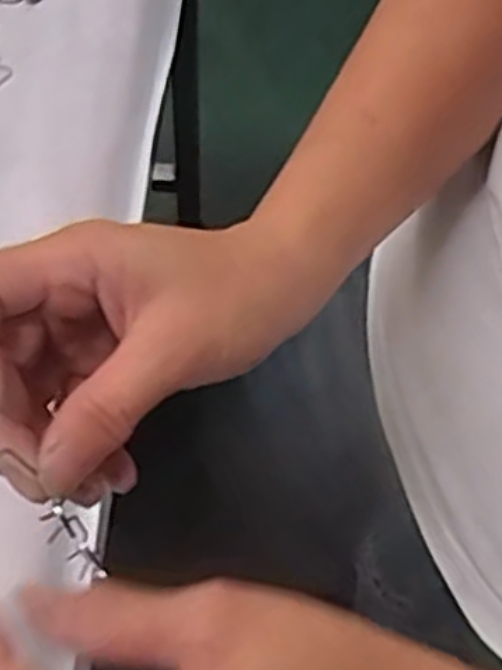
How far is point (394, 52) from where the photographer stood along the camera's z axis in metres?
0.364

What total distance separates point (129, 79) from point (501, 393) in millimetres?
264

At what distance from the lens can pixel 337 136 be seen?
345mm

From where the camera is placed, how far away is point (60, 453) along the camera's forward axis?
263mm

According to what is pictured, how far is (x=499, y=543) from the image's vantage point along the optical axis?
0.381m

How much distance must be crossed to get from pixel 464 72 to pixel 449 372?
0.121m

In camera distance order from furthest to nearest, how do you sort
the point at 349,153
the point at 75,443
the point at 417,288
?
the point at 417,288, the point at 349,153, the point at 75,443

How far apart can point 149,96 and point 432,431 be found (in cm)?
23.6

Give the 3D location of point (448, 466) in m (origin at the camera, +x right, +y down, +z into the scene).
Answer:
(0.077, 0.051, 0.390)

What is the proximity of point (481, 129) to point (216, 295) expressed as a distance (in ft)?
0.528

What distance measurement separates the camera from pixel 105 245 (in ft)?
0.920

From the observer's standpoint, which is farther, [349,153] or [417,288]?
[417,288]

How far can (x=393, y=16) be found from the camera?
14.84 inches

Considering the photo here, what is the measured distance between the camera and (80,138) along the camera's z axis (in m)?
0.487

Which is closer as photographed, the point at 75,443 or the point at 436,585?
the point at 75,443

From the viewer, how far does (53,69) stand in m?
0.507

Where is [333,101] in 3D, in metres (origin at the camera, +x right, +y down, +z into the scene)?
(0.032, -0.092, 0.365)

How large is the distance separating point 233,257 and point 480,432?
143 mm

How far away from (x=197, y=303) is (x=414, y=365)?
15.2cm

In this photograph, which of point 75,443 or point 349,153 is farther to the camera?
point 349,153

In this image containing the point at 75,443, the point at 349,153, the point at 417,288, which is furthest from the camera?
the point at 417,288

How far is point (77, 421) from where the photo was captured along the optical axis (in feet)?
0.875

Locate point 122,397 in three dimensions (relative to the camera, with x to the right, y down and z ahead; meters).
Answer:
(-0.037, 0.018, 0.269)
